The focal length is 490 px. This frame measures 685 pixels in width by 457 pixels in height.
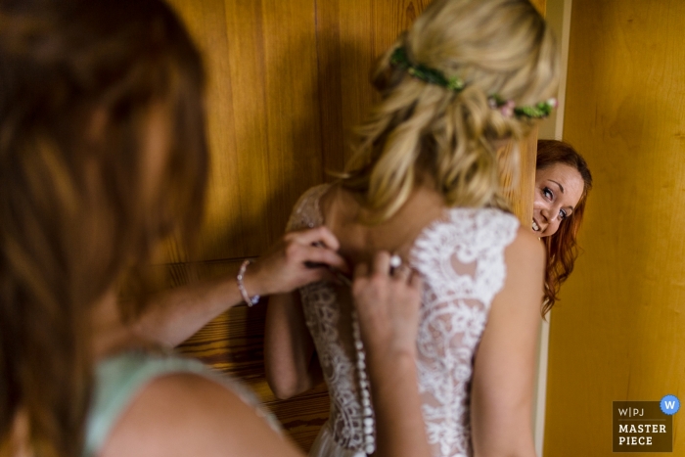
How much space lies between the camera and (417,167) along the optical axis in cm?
75

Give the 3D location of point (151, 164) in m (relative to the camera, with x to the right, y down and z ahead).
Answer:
(-0.17, -0.06, 0.43)

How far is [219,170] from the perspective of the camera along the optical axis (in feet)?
3.30

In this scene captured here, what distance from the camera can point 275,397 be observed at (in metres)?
1.18

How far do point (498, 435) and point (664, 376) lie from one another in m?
1.29

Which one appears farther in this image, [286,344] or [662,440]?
[662,440]

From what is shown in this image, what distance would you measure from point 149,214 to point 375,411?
1.49 feet

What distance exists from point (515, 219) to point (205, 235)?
619 millimetres

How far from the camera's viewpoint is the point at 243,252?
107 cm

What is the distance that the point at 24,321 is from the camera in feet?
1.35

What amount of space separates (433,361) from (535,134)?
66 centimetres

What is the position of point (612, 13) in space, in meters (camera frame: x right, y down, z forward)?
(0.93, -0.75, 1.71)

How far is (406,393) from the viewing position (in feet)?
2.26

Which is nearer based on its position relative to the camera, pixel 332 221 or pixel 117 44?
pixel 117 44

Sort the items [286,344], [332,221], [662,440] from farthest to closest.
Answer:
[662,440], [286,344], [332,221]

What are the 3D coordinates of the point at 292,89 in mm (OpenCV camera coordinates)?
(-102, -282, 1003)

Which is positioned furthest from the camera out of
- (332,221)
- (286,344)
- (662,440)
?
(662,440)

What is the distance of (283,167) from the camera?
1045mm

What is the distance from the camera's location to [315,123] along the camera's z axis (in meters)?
1.04

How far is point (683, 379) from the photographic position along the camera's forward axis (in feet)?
5.43

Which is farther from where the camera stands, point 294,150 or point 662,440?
point 662,440

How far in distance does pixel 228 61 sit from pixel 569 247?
1.46 meters

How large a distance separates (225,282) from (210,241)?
170 mm
